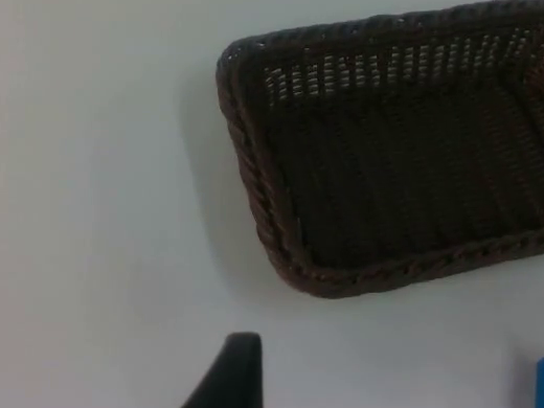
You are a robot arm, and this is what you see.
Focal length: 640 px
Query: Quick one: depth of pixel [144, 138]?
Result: 46.9 centimetres
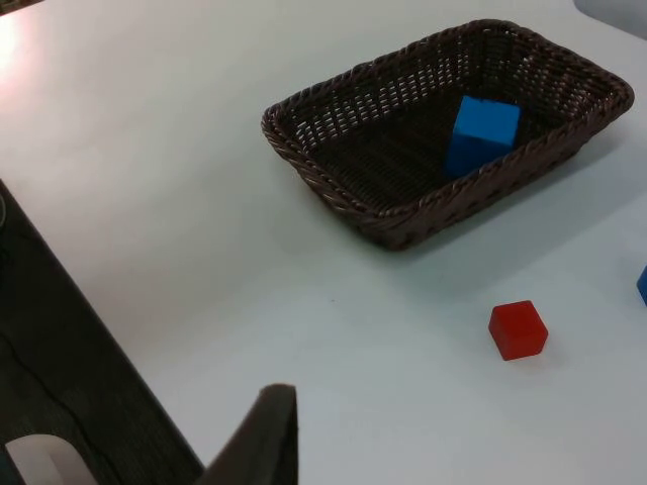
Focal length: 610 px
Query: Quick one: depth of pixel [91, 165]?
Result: 61.2 centimetres
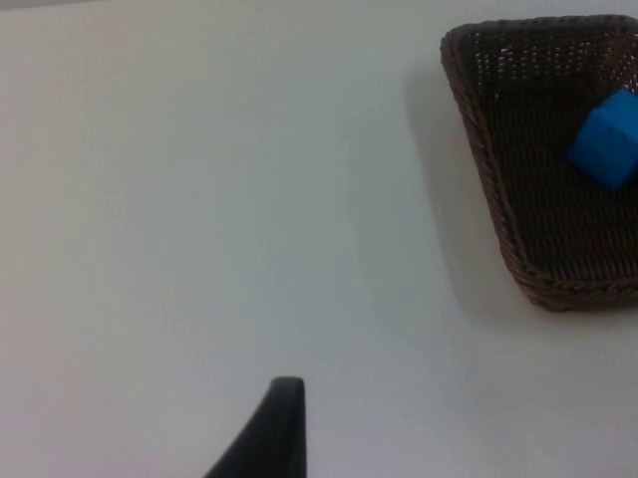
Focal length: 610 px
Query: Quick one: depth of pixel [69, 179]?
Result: 52.3 centimetres
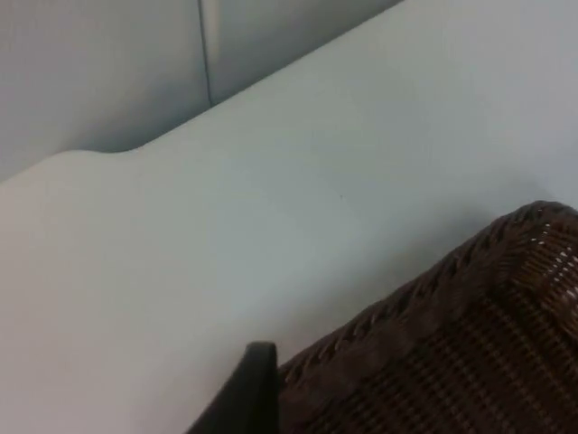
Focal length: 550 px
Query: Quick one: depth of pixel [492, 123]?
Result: 46.8 centimetres
